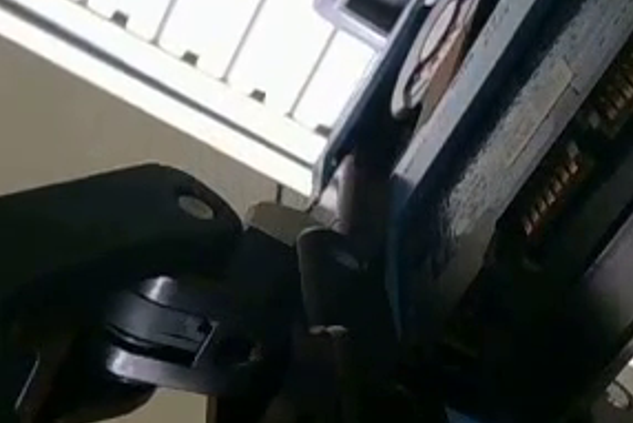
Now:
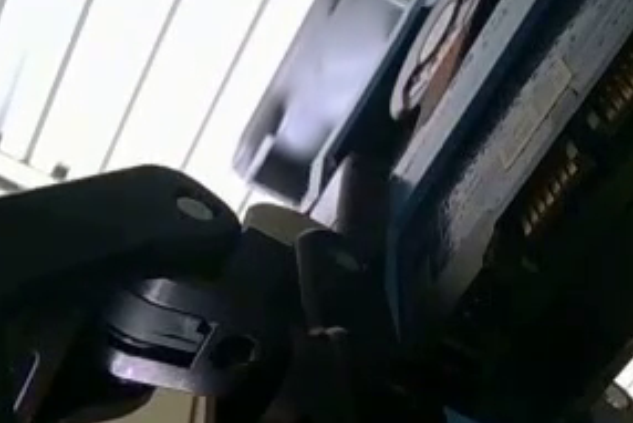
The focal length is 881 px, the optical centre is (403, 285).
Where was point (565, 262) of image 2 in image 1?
moved
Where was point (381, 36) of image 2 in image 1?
out of view
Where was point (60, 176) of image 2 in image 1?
[120, 22]
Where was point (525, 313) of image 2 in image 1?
moved
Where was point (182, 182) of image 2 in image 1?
on the gripper
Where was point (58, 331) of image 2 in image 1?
on the gripper
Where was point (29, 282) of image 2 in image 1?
on the gripper
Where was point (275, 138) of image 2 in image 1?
out of view
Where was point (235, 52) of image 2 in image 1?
out of view
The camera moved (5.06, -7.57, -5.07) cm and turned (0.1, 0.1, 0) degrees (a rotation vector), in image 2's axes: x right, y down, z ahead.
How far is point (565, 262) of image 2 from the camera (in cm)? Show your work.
Match in image 1: it moved, so can't triangulate
Depth by eye ~ 11.0 cm
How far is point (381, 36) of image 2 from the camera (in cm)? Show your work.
Match in image 1: out of view, so can't triangulate
Depth by eye ~ 45.5 cm
